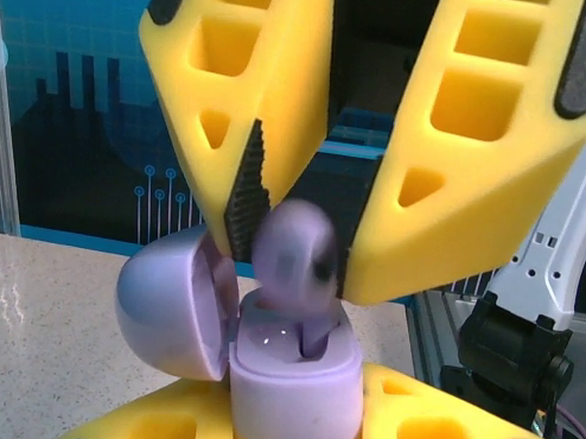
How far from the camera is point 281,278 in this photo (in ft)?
0.211

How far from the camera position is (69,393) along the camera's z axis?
0.451 m

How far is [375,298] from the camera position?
6.8cm

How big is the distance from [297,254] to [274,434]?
2.4 cm

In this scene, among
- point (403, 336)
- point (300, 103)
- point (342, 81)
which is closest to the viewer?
point (300, 103)

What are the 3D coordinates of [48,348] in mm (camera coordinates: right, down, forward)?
(-274, 144, 510)

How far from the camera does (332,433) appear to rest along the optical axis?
61 mm

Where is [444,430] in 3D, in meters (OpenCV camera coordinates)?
(0.022, 0.031, 0.067)

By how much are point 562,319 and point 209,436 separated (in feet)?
1.248

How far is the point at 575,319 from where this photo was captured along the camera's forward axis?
2.356 feet

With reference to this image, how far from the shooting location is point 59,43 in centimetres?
71.7

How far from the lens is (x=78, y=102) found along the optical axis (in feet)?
2.441

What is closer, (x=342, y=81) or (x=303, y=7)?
(x=303, y=7)

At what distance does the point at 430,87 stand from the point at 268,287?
3.6 cm

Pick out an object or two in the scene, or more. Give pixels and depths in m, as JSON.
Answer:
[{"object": "earbud", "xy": [298, 258], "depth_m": 0.063}, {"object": "lavender charging case", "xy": [294, 402], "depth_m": 0.059}]

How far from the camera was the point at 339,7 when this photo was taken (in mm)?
98

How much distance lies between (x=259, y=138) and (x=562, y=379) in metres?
0.395

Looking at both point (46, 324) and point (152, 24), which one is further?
point (46, 324)
